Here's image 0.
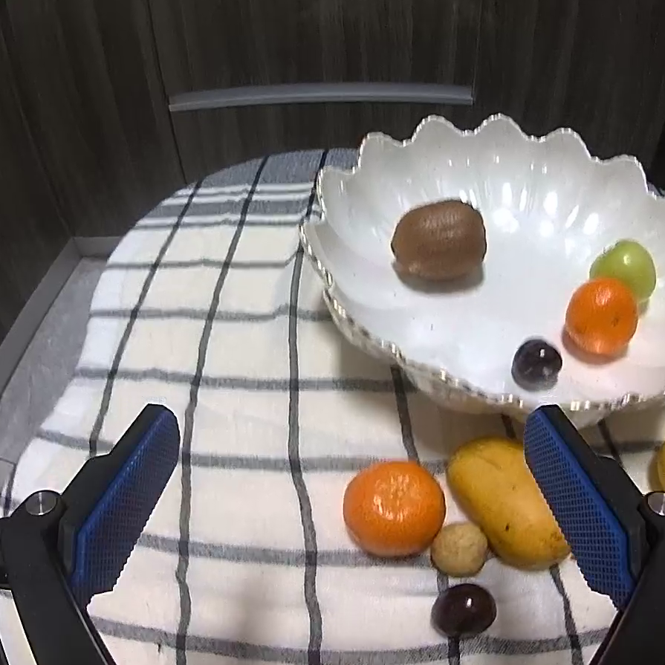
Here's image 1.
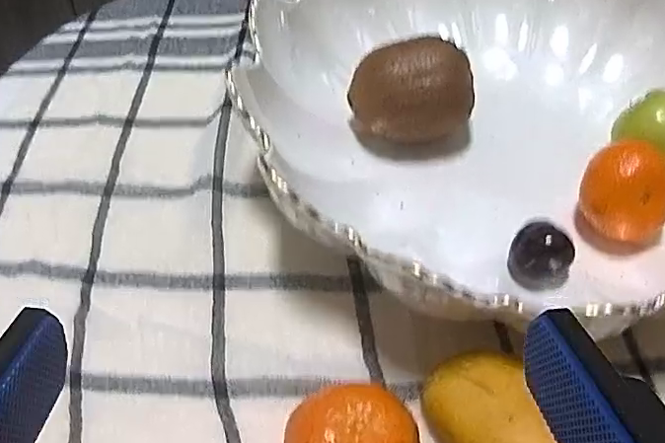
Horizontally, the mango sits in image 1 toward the right.
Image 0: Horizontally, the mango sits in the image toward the right.
